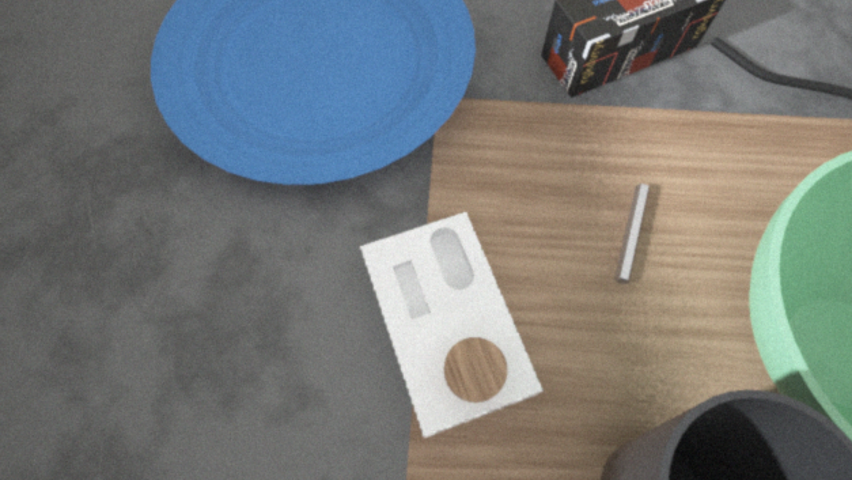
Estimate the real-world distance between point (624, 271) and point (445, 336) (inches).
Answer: 4.7
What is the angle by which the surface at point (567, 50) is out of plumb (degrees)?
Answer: 0
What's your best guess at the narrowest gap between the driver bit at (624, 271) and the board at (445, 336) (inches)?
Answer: 2.9
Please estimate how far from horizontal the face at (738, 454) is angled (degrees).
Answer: 84
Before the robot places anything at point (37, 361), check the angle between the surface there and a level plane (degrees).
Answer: 0
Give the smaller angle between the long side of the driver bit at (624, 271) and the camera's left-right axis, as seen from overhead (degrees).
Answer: 70
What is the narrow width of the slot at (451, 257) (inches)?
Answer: 0.7
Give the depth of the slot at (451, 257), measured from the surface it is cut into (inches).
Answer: 0.4
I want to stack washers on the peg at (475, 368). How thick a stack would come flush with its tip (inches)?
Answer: 0.3
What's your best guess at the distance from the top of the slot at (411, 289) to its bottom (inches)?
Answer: 0.3
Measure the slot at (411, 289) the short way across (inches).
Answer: 0.5
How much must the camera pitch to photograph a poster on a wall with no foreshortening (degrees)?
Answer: 67
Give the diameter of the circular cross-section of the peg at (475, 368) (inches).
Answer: 1.4
